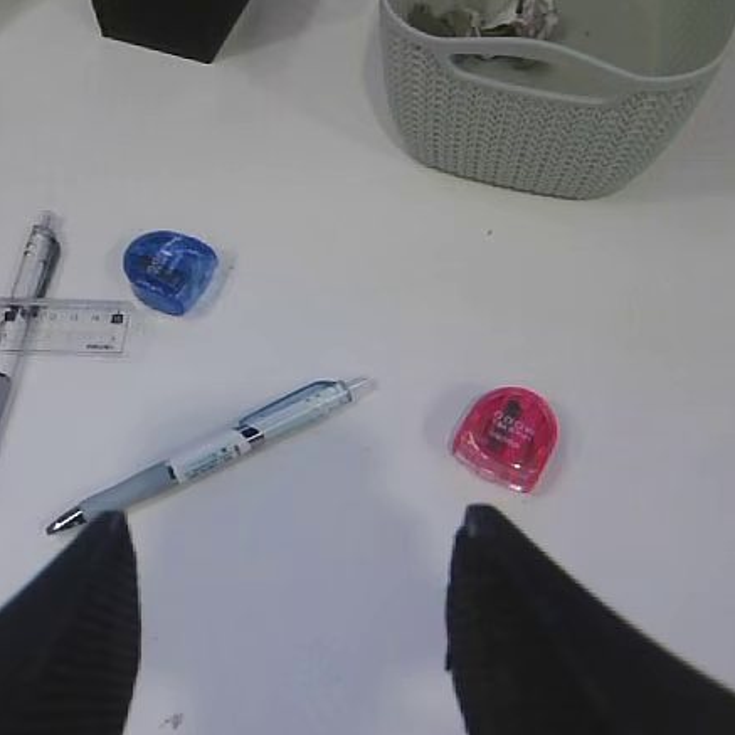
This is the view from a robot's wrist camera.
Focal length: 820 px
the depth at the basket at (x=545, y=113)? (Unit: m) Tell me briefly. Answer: The basket appears at a camera distance of 0.354 meters.
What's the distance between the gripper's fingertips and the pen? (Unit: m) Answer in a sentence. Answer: The distance separating the pen from the fingertips is 0.230 meters.
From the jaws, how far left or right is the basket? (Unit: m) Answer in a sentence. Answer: In the left-right direction, the basket is displaced from the claw by 0.115 meters right.
